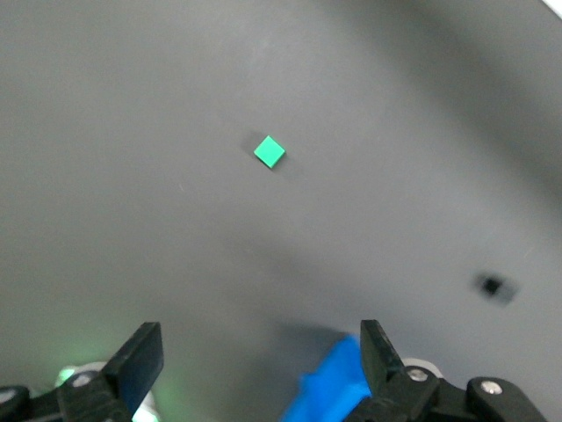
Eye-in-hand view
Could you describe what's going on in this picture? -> Two black gripper fingers reach in from the bottom edge over a plain grey surface. A small green block sits in the upper middle, a bright blue object is partly visible at the bottom, and a small dark spot or object lies on the right.
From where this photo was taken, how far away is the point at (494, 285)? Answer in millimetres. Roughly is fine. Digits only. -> 618
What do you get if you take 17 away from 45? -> 28
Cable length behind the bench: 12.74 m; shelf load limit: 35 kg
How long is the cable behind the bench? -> 12.74 m
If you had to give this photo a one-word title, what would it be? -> Reaching
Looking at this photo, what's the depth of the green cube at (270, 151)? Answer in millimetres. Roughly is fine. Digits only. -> 558
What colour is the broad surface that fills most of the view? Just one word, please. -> Grey
